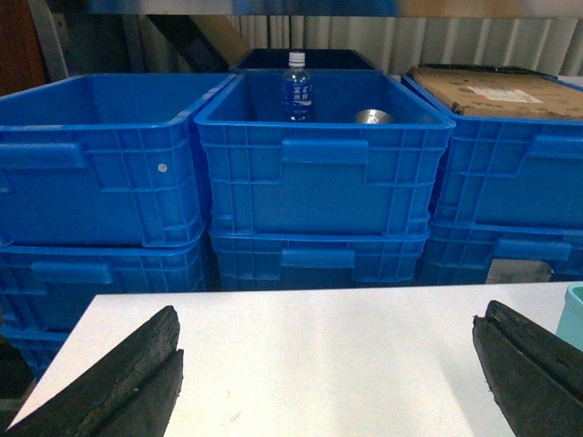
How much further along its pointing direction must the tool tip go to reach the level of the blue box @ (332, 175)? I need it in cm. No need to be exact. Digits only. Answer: 36
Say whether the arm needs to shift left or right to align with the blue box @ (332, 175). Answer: right
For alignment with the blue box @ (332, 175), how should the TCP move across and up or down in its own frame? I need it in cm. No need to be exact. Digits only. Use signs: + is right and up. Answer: 4, -11
